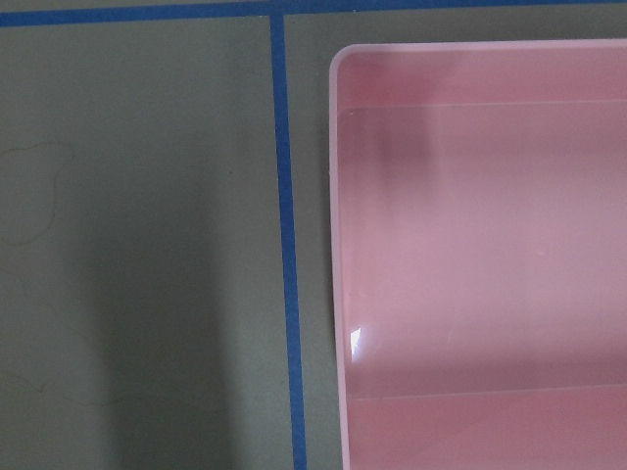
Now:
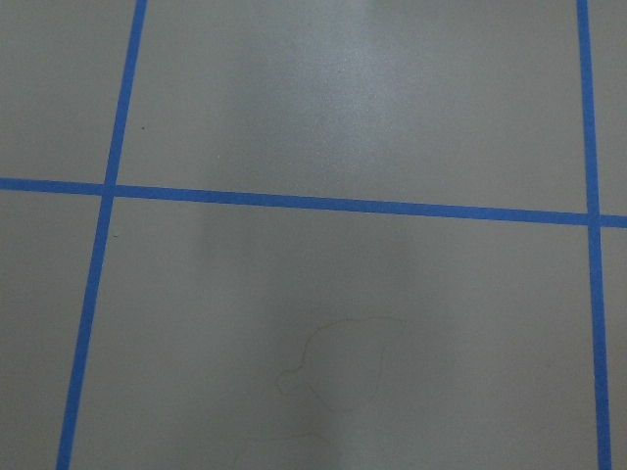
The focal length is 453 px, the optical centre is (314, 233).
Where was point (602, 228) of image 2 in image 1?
[287, 16]
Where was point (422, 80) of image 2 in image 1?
out of view
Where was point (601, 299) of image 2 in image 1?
[283, 96]
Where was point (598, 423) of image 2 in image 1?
[282, 223]
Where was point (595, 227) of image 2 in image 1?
[277, 16]
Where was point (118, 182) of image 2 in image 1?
out of view
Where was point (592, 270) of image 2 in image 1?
[273, 65]
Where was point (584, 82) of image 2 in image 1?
out of view
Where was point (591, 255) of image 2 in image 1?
[272, 48]
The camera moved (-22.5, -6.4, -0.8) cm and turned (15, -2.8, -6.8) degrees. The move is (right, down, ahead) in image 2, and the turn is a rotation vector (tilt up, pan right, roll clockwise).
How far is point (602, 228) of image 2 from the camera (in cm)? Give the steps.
In image 1: (287, 16)
Lens distortion: small
Corrected for the turn = (287, 16) rotated by (-15, 2.8, 6.8) degrees = (328, 148)
Shift in x = 328 - 602 = -274 px
Pixels from centre = 328 - 314 = 14 px
Depth = (focal length · move right - pixels from centre · move ahead) / shift = (453 · (-22.5) - 14 · (-0.8)) / (-274) = (-10192.5 - (-11.2)) / (-274) = -10181.3 / (-274) = 37.2 cm
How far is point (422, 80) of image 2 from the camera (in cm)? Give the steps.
In image 1: out of view, so can't triangulate
Depth by eye ≈ 39.2 cm
